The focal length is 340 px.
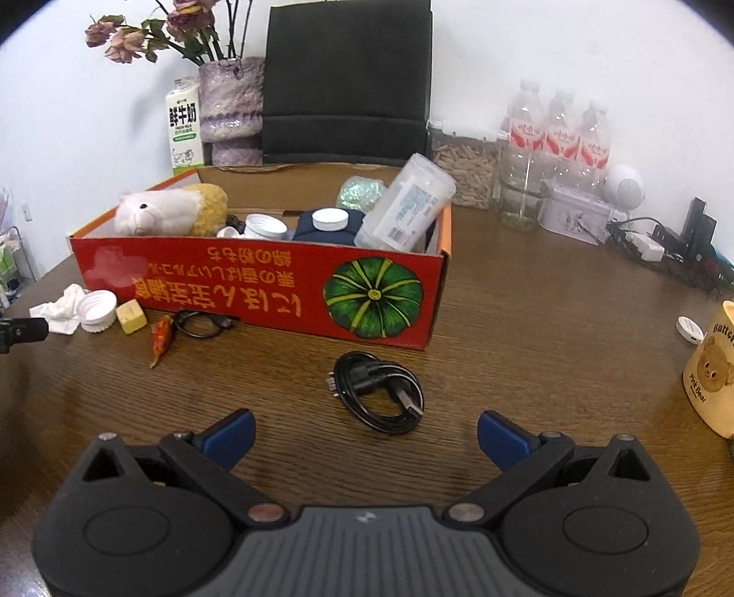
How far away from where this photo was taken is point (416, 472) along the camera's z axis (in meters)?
0.157

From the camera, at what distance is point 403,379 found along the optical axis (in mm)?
184

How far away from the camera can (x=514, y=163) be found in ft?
1.363

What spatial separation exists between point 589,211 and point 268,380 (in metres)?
0.474

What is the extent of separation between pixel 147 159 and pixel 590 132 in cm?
94.5

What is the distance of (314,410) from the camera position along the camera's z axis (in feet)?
0.603

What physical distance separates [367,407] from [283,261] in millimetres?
98

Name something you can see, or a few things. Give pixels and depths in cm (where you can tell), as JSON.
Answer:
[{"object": "power strip", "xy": [665, 244]}, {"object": "small white disc", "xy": [689, 329]}, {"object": "tin", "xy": [576, 214], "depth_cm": 40.5}, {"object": "yellow mug", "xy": [714, 372]}, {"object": "coiled black cable", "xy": [379, 393]}]

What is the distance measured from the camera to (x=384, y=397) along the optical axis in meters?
0.192

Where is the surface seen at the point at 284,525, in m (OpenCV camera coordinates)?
(-0.015, 0.034, 0.052)

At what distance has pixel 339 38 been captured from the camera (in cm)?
35.1

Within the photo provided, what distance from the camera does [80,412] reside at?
0.163 meters

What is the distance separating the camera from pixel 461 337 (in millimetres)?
238

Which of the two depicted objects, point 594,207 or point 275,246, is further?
point 594,207

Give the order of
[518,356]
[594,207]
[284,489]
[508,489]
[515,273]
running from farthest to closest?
[594,207] > [515,273] > [518,356] > [284,489] > [508,489]

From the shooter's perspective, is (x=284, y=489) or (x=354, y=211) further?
(x=354, y=211)

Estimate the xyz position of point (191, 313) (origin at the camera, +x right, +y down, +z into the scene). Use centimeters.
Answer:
(-13.6, -1.4, 23.9)

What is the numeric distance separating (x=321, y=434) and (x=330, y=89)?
46.8cm
